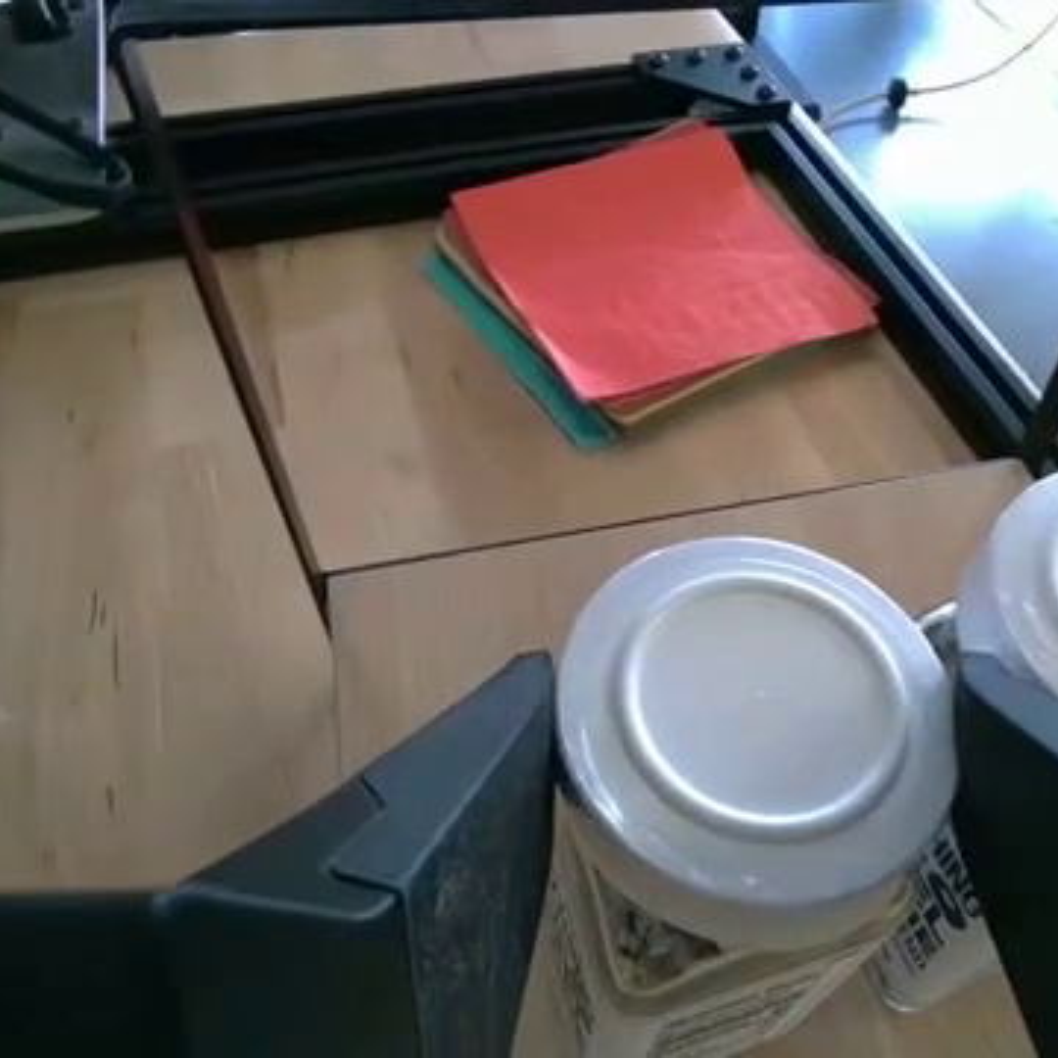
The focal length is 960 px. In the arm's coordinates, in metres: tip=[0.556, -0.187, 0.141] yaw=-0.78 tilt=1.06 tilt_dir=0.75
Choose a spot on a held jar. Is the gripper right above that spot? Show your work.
Held jar: pixel (753, 692)
Going straight down, the gripper lands at: (756, 696)
Error right in the image ≈ -0.001 m
Error up in the image ≈ -0.003 m
Image right, in the arm's axes = (cos(yaw), sin(yaw)) = (cos(-0.78), sin(-0.78)) = (0.711, -0.703)
Image up, in the arm's axes = (-sin(yaw), cos(yaw)) = (0.703, 0.711)
Move = error right × image right + error up × image up = -0.001 × (0.711, -0.703) + (-0.003) × (0.703, 0.711) = (-0.003, -0.001) m
New position = tip + move = (0.556, -0.187) + (-0.003, -0.001) = (0.553, -0.188) m
Distance to move = √((-0.003)² + (-0.001)²) = 0.003 m
Lined up (within 0.02 m)? 0.003 < 0.02, so yes
